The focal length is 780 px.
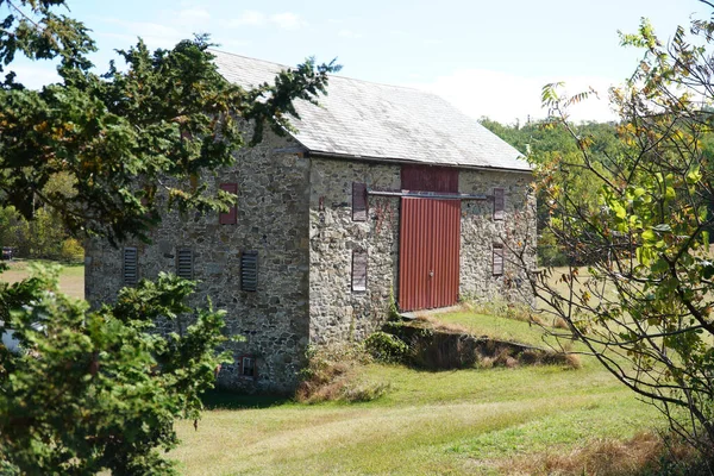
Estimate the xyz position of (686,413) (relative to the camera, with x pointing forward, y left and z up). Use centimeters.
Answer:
(986, -417, -223)

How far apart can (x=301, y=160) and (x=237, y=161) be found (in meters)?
1.94

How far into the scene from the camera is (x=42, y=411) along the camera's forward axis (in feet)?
16.7

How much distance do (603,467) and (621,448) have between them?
585 millimetres

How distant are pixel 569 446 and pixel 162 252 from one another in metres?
13.6

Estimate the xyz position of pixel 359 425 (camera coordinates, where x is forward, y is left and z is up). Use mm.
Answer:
(13562, -52, -3271)

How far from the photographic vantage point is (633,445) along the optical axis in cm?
939

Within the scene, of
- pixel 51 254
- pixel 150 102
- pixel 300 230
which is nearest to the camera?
pixel 150 102

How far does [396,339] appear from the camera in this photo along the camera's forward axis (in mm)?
19484

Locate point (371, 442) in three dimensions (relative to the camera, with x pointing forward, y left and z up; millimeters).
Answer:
(11969, -229, -3143)

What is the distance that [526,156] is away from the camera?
827 centimetres

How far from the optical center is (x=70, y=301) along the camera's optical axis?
533cm

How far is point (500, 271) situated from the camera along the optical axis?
23.6 metres

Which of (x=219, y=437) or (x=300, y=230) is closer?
(x=219, y=437)

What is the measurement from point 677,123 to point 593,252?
4600 mm

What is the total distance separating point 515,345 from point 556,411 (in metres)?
5.66

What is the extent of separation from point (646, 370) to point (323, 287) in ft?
39.2

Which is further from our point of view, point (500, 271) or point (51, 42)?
point (500, 271)

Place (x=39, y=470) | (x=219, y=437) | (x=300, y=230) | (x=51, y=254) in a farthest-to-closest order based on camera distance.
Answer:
(x=51, y=254) > (x=300, y=230) > (x=219, y=437) > (x=39, y=470)

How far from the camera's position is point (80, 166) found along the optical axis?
23.1 feet

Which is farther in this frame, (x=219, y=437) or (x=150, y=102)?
(x=219, y=437)

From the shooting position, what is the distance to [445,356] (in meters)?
18.8

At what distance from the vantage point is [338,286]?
61.9 ft
